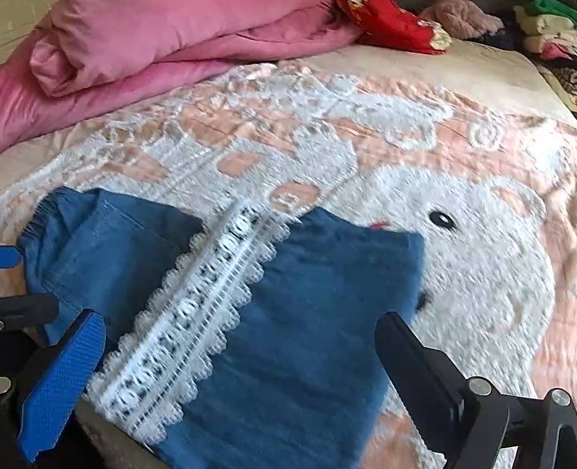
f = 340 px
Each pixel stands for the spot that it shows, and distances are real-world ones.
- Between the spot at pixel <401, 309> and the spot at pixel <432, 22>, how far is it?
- 1131 mm
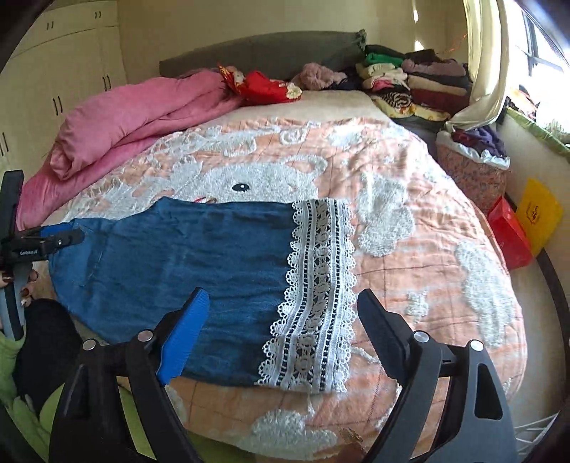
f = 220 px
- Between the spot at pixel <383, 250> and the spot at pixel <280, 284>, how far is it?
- 124 mm
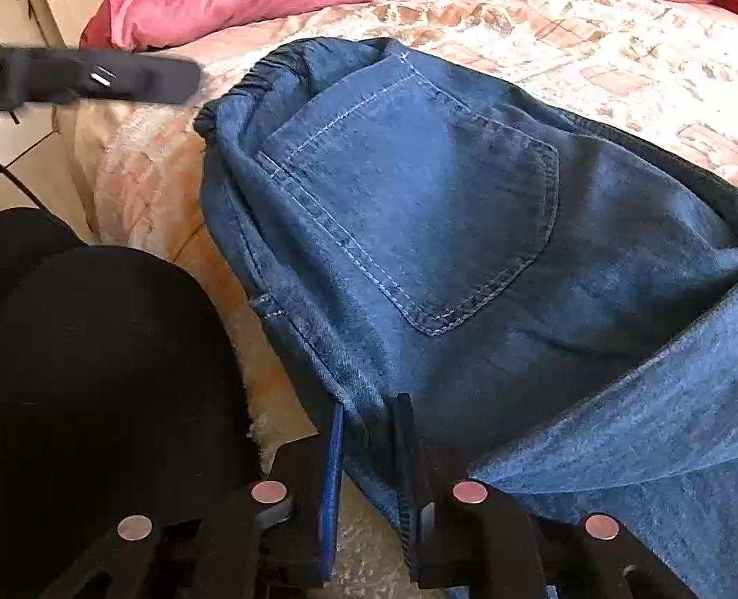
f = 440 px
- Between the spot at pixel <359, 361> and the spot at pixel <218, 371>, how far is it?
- 79 mm
